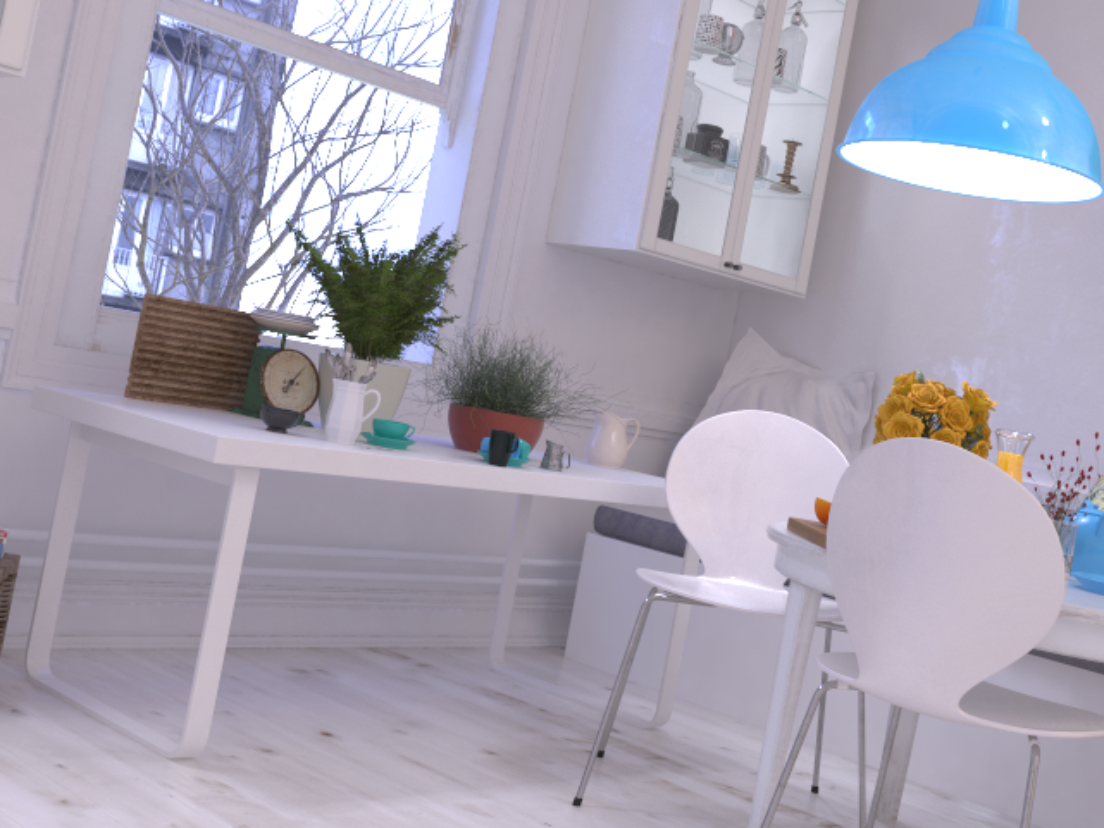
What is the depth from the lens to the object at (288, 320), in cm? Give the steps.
Edges: (250, 315), (318, 328)
True size across the line of sight ≈ 16.0 cm
Size in pixels = √((318 - 250)² + (328 - 315)²) = 69 px
Focal length ≈ 1530 px
Distance = focal length × true size / size in pixels = 1530 × 16.0 / 69 = 354.8 cm
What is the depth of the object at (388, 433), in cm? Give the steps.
Edges: (363, 428), (414, 439)
True size across the line of sight ≈ 11.4 cm
Size in pixels = √((414 - 363)² + (439 - 428)²) = 52 px
Distance = focal length × true size / size in pixels = 1530 × 11.4 / 52 = 335.4 cm
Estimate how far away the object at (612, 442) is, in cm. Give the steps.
Edges: (617, 415), (600, 466)
True size across the line of sight ≈ 14.6 cm
Size in pixels = √((617 - 600)² + (466 - 415)²) = 54 px
Distance = focal length × true size / size in pixels = 1530 × 14.6 / 54 = 413.7 cm
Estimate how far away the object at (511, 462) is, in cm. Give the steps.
Edges: (480, 461), (529, 457)
True size across the line of sight ≈ 11.1 cm
Size in pixels = √((529 - 480)² + (461 - 457)²) = 49 px
Distance = focal length × true size / size in pixels = 1530 × 11.1 / 49 = 346.6 cm
